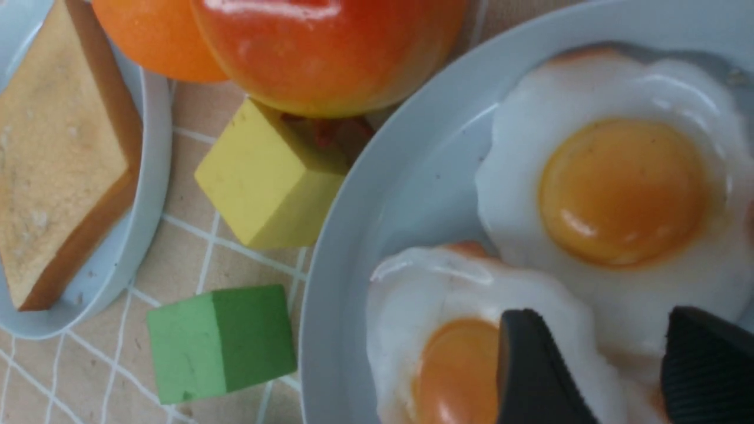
width of the green cube @ 221,336 in scene (mm): 35
